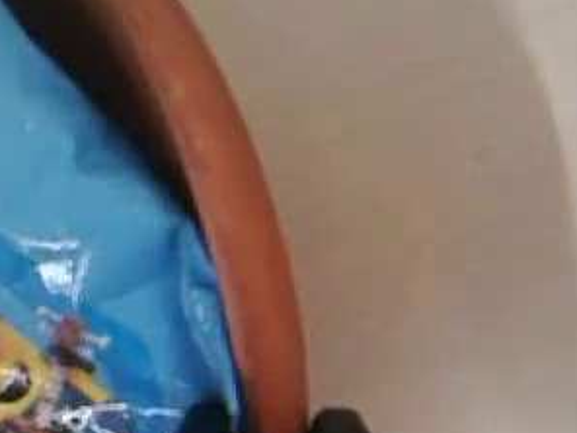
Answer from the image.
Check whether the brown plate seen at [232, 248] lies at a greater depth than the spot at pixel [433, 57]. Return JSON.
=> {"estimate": false}
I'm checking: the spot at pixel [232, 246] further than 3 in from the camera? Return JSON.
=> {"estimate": true}
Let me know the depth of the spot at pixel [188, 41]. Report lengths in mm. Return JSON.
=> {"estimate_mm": 108}
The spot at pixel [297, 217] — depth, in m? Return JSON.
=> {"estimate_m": 0.155}
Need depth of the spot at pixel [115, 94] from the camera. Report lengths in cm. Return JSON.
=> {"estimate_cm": 11.8}
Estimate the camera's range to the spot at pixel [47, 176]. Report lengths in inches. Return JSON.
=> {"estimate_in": 4.3}
